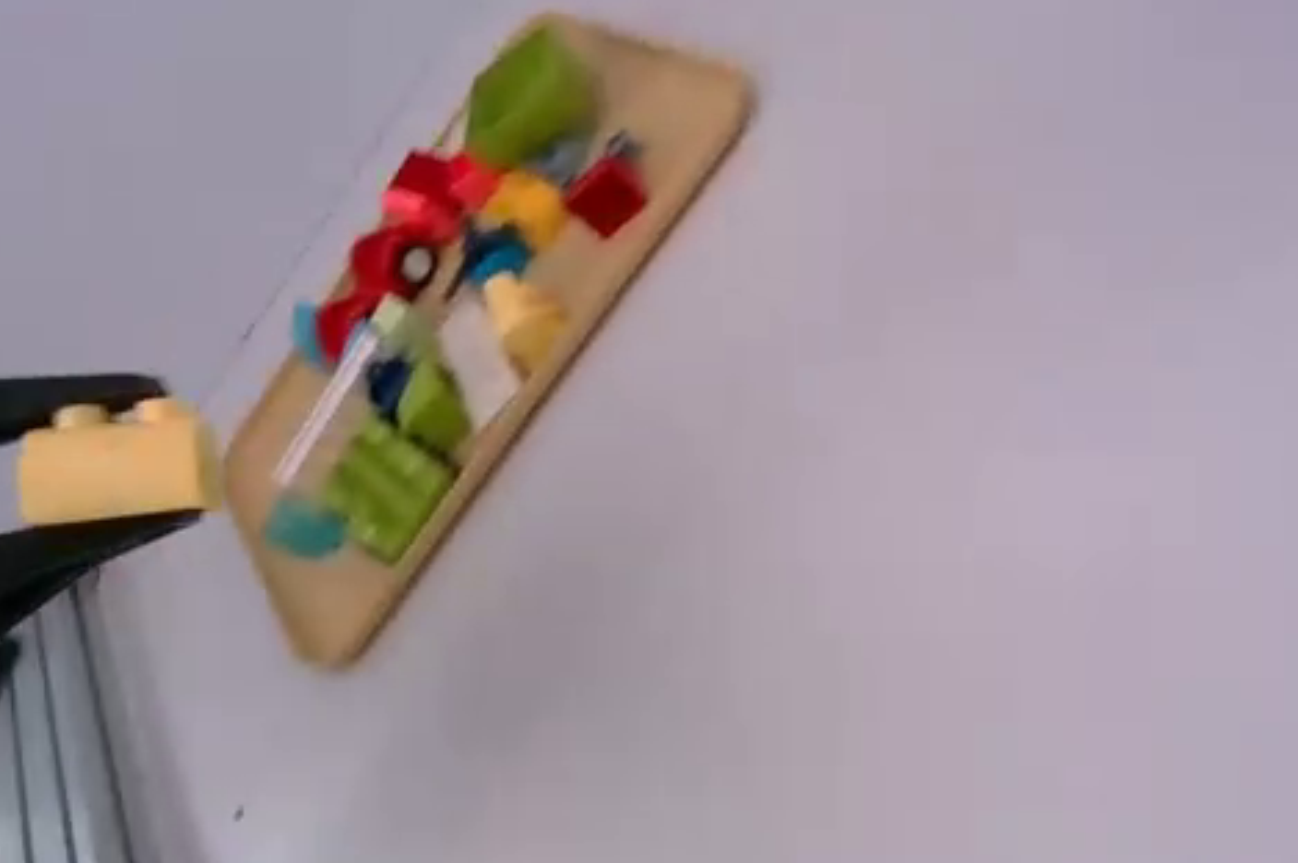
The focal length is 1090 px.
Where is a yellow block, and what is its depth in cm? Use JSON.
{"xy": [95, 468], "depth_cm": 20.7}
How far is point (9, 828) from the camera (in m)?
0.68
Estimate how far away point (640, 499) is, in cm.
47.4
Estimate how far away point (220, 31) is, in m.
0.73
